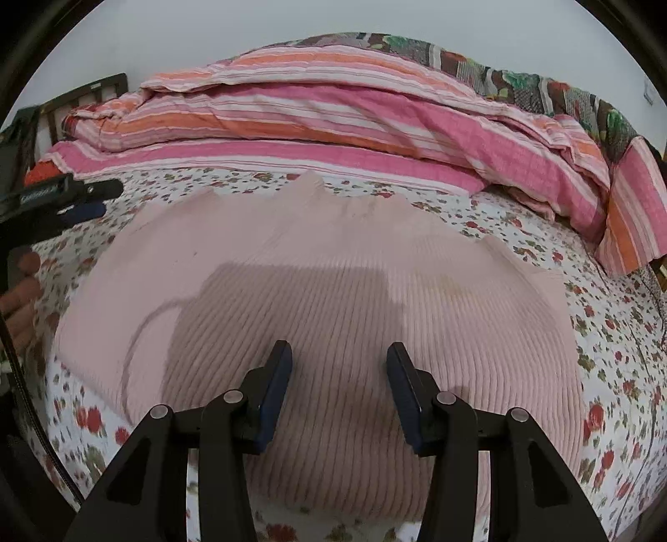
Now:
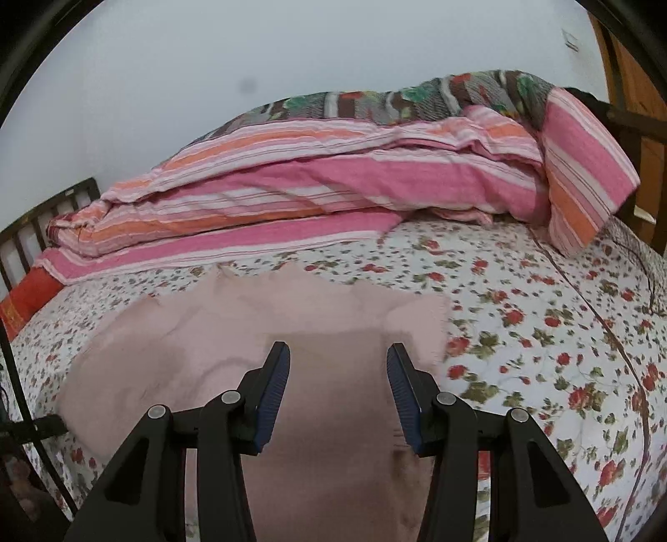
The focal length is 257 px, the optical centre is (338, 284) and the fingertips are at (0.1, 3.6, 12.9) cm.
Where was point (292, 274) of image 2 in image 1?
[401, 207]
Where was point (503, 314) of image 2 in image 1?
[583, 306]
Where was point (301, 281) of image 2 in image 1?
[416, 217]
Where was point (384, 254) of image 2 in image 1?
[480, 216]
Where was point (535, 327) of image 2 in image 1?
[602, 324]
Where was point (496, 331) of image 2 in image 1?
[583, 318]
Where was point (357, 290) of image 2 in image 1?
[489, 244]
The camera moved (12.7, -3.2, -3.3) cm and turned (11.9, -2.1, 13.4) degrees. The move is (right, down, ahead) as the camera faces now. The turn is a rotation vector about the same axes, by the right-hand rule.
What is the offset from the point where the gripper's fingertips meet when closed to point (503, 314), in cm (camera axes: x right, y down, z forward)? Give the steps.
Match in image 1: (583, 306)
Lens distortion: too large to triangulate
Depth ≈ 20.7 cm
Right of the camera ≈ 15.7 cm
Down from the camera ≈ 2.9 cm
From the fingertips = (right, down, depth) − fingertips = (15.7, 2.9, 20.7) − (0.1, 3.6, 12.9) = (15.6, -0.7, 7.8) cm
Would the fingertips close on that exact spot? no
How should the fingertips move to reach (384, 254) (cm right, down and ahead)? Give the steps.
Match in image 1: (480, 216)
Lens distortion: too large to triangulate
Depth ≈ 35.5 cm
Right of the camera ≈ 6.5 cm
Down from the camera ≈ -4.1 cm
From the fingertips = (right, down, depth) − fingertips = (6.5, -4.1, 35.5) − (0.1, 3.6, 12.9) = (6.4, -7.7, 22.6) cm
Would the fingertips close on that exact spot? no
